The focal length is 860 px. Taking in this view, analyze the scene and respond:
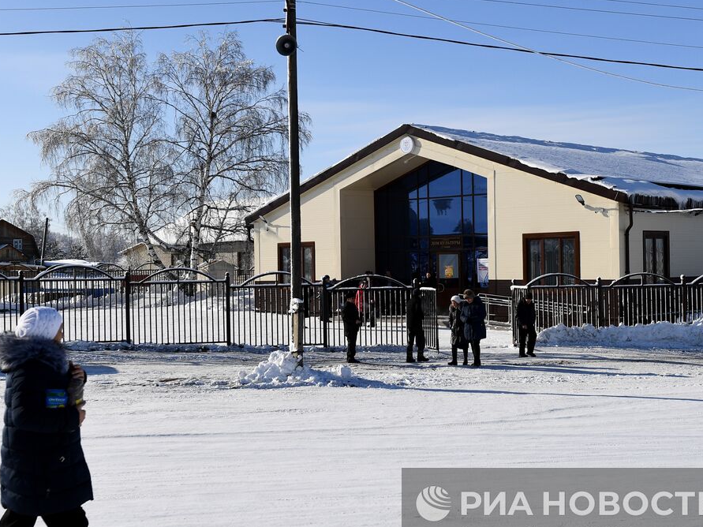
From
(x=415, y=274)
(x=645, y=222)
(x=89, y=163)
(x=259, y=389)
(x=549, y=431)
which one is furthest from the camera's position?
(x=89, y=163)

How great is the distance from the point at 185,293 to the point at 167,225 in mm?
21029

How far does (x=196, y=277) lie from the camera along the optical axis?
47.5 metres

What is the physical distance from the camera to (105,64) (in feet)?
142

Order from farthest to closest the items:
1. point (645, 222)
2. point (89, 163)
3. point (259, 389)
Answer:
point (89, 163), point (645, 222), point (259, 389)

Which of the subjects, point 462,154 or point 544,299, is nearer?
point 544,299

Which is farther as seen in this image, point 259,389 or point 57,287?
point 57,287

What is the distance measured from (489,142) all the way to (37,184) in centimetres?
2363

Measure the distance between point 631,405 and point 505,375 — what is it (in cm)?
371

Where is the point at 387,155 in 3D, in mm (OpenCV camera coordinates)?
(1289, -3886, 31032)

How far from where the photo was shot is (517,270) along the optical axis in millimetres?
27683

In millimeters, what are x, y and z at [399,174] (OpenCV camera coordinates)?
(1835, -3371, 32621)

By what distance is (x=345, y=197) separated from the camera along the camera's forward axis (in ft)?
108

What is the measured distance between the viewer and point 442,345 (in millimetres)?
21083

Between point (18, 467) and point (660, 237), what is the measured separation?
78.9ft

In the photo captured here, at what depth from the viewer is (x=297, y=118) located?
16.5m

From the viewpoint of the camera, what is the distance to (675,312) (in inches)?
843

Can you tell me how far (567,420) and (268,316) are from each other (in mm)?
12725

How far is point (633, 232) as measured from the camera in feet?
82.2

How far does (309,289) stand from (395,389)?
9.60 m

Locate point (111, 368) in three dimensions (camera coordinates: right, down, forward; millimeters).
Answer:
(-4761, 2083, 17376)

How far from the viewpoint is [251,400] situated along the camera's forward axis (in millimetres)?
12919

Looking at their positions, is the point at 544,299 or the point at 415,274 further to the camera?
the point at 415,274
